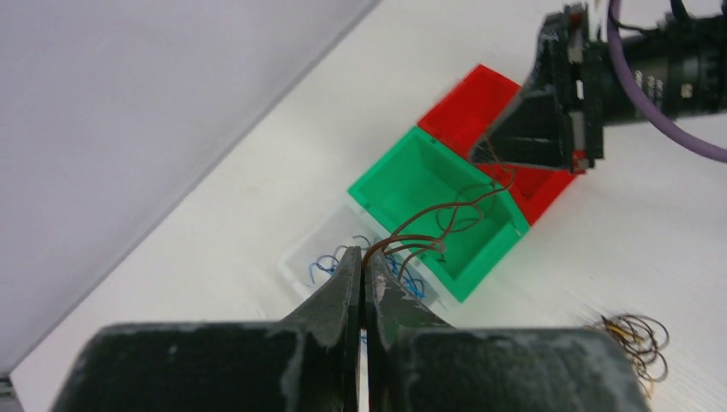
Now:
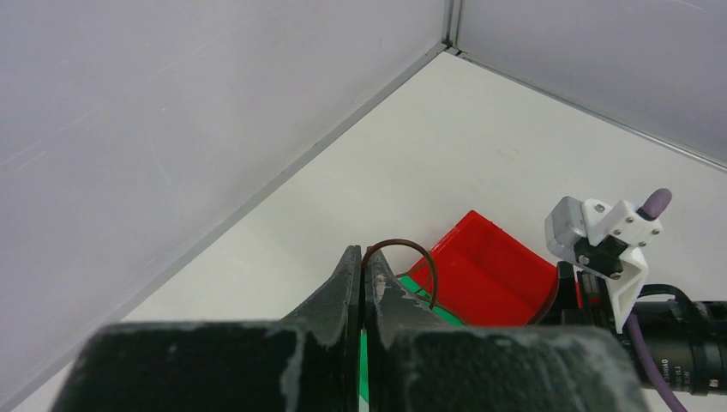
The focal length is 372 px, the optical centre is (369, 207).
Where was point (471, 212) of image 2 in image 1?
[479, 66]
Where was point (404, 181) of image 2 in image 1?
[422, 56]
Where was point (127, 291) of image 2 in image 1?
[193, 171]
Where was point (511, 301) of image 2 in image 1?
hidden
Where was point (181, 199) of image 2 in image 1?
[223, 88]
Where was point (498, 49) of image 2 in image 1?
out of view
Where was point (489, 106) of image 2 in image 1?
out of view
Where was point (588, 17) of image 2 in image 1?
out of view
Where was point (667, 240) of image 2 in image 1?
hidden
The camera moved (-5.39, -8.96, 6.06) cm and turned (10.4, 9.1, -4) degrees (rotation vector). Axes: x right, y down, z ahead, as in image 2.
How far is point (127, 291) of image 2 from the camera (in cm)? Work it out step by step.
Match in image 1: (193, 171)
Lens distortion: small
Corrected for the turn = (193, 171) rotated by (-10.4, -9.1, 4) degrees = (116, 223)
Parallax in y = 223 − 291 = -68 px
Pixels from centre = 223 − 207 = 16 px
Depth = (focal length × move down − pixels from centre × move ahead) / parallax = (372 × (-8.96) − 16 × 6.06) / (-68) = (-3333.12 − 96.96) / (-68) = -3430.08 / (-68) = 50.4 cm
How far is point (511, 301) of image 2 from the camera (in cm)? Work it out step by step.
Match in image 1: hidden, so can't triangulate
Estimated depth ≈ 46.4 cm
